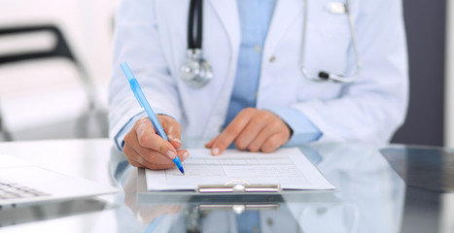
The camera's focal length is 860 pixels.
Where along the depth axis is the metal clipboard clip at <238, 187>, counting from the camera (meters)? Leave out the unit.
0.922
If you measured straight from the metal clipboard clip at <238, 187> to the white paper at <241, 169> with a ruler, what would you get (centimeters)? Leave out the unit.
9.0
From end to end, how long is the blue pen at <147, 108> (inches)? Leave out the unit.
5.8
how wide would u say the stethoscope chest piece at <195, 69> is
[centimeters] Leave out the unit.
4.6
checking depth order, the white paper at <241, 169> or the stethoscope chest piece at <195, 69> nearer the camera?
white paper
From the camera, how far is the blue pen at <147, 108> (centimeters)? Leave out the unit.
100.2
